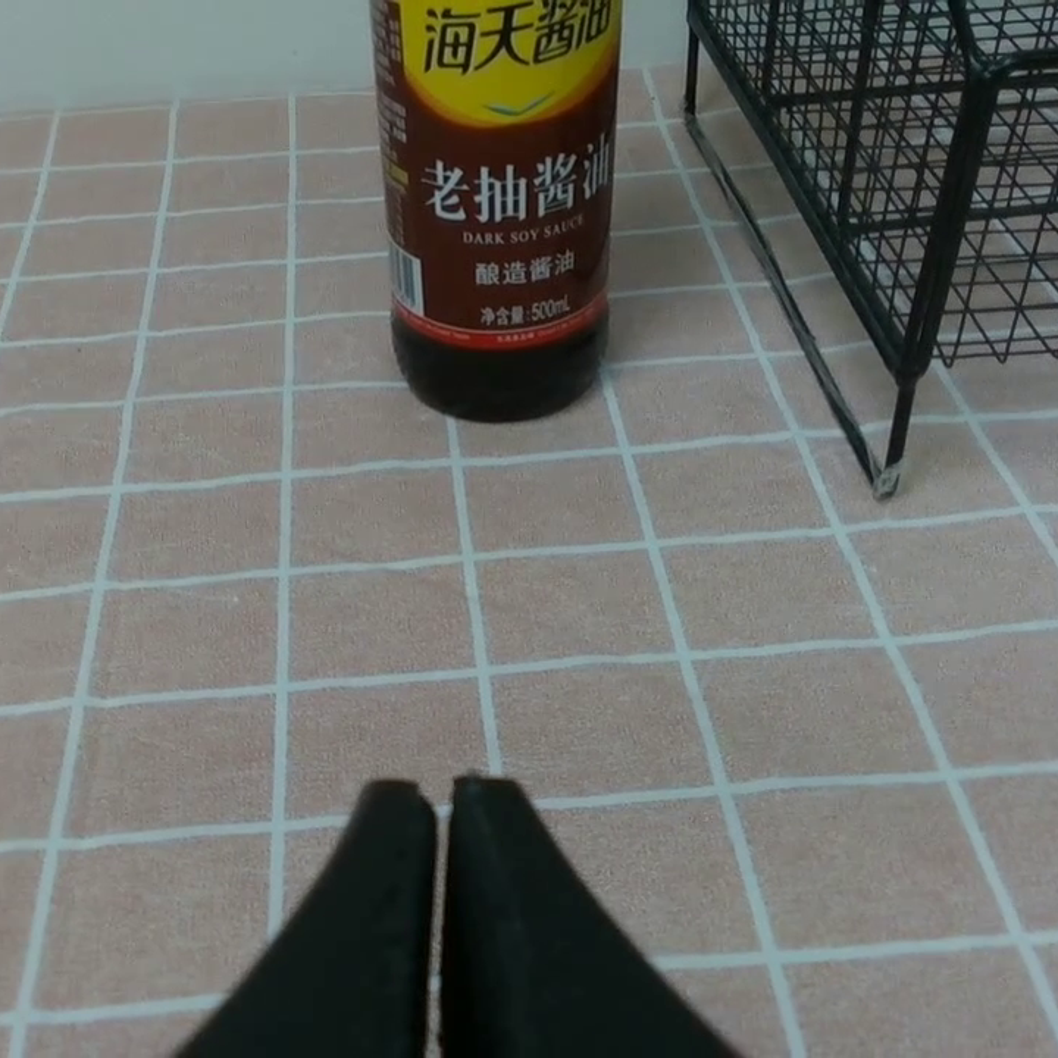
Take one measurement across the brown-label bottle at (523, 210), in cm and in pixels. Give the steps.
True size ≈ 6.3 cm
Edges: (385, 210), (612, 210)
Size in the image = 612 - 385 = 227 px
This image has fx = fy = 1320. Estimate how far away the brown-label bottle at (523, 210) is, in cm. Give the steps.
Depth = focal length · true size / size in the image = 1320 · 6.3 / 227 = 36.6 cm
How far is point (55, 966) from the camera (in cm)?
27.6
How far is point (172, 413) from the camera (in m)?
0.415
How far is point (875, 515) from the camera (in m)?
0.367
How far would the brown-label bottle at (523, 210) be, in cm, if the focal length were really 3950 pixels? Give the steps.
Depth = focal length · true size / size in the image = 3950 · 6.3 / 227 = 109.6 cm
